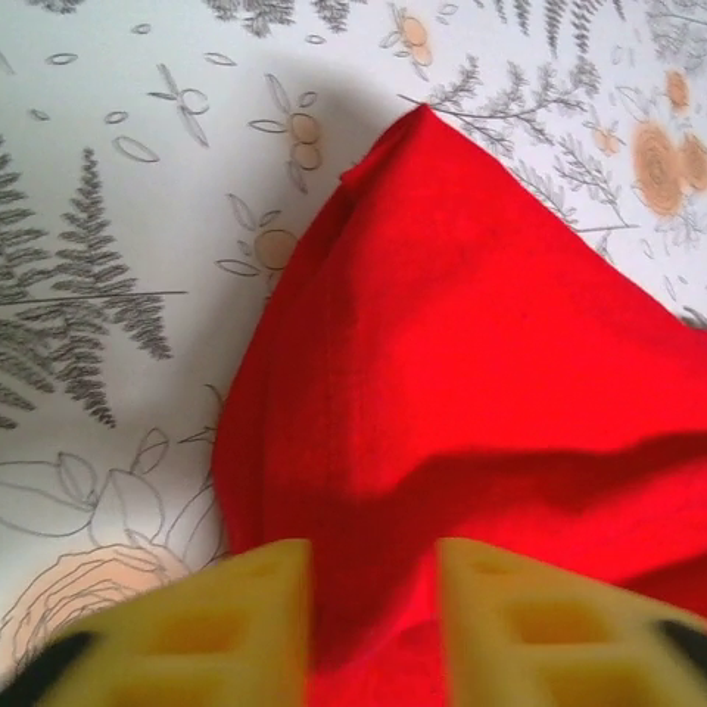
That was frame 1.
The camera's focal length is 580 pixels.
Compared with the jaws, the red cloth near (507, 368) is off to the right.
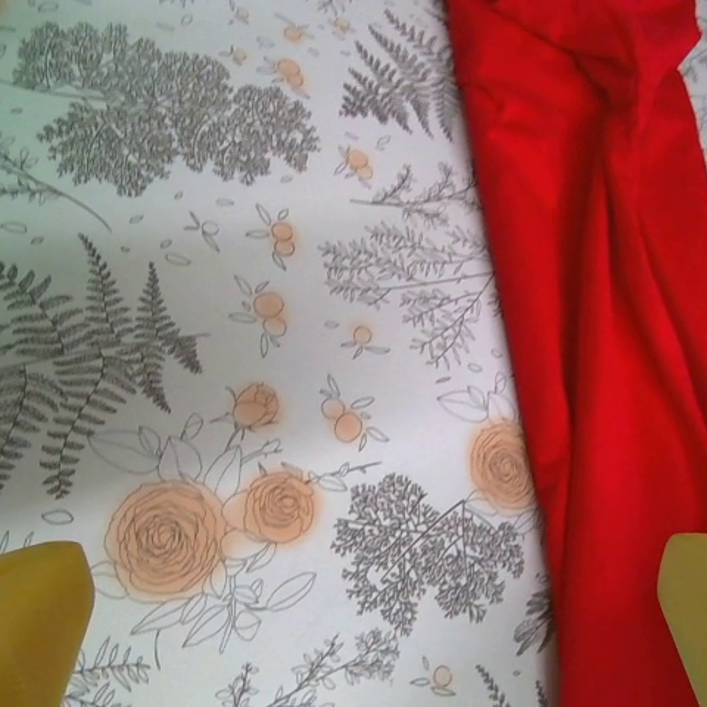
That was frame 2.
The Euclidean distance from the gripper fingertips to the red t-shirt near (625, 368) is 23.5 cm.
